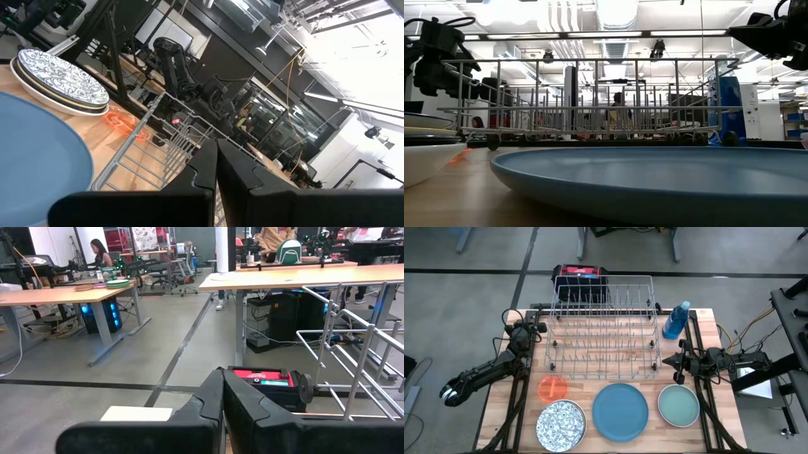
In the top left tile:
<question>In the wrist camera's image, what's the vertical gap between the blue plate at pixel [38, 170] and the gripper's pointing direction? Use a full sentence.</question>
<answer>Aligning the fingers with the blue plate at pixel [38, 170], as seen in the wrist camera, takes a vertical move of 0.122 metres down.</answer>
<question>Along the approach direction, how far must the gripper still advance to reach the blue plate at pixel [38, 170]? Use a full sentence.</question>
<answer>Moving straight along its axis, the tool tip reaches the level of the blue plate at pixel [38, 170] after 0.142 metres.</answer>
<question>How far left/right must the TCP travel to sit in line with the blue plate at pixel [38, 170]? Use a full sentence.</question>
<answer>Compared with the fingertips, the blue plate at pixel [38, 170] sits off to the side by 0.240 metres left.</answer>
